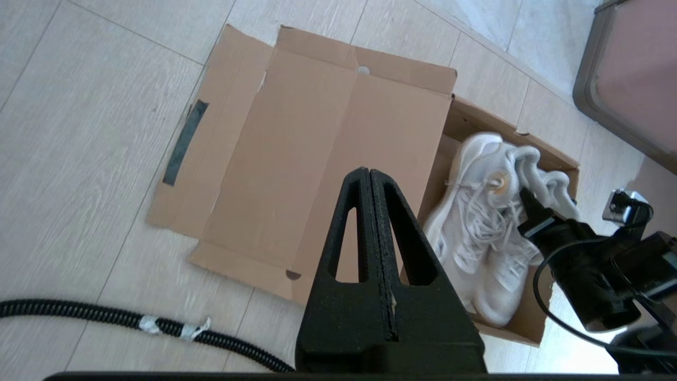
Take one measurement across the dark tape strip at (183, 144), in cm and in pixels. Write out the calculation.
Real size ≈ 14.2 cm
Edge pixels: (166, 183), (202, 101)
Size in the image = √((202 - 166)² + (183 - 101)²) = 90 px
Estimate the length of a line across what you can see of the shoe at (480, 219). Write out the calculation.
Real size ≈ 12.2 cm
Edge pixels: (441, 201), (505, 230)
Size in the image = √((505 - 441)² + (230 - 201)²) = 70 px
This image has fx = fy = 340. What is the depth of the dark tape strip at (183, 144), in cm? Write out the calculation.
Depth = focal length · real size / size in the image = 340 · 14.2 / 90 = 53.6 cm
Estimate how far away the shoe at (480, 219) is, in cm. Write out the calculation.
Depth = focal length · real size / size in the image = 340 · 12.2 / 70 = 59.3 cm
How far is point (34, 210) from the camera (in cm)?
49.4
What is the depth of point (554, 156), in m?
0.614
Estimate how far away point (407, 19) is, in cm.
69.7
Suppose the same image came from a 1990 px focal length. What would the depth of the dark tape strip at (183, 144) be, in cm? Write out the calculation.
Depth = focal length · real size / size in the image = 1990 · 14.2 / 90 = 314.0 cm
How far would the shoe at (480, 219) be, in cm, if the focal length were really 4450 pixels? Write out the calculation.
Depth = focal length · real size / size in the image = 4450 · 12.2 / 70 = 775.6 cm
